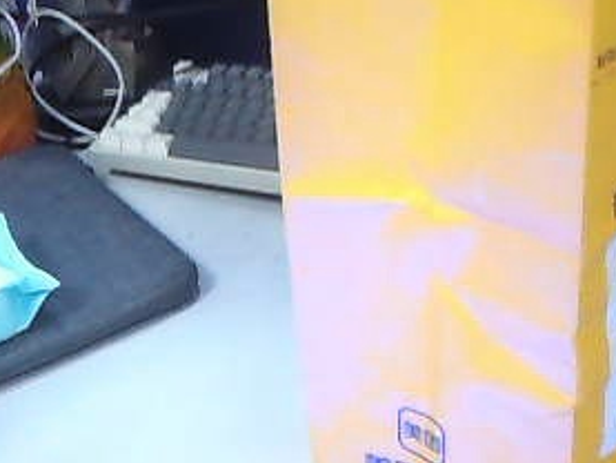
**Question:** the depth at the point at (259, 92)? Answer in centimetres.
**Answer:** 81.2 centimetres.

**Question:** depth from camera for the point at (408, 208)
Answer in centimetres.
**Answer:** 29.7 centimetres.

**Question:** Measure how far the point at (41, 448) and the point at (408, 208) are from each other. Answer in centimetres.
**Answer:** 32.4 centimetres.

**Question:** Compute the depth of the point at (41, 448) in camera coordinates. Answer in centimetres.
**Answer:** 54.1 centimetres.

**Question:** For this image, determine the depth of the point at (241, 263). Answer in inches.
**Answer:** 27.1 inches.

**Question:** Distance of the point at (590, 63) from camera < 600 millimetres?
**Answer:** Yes.

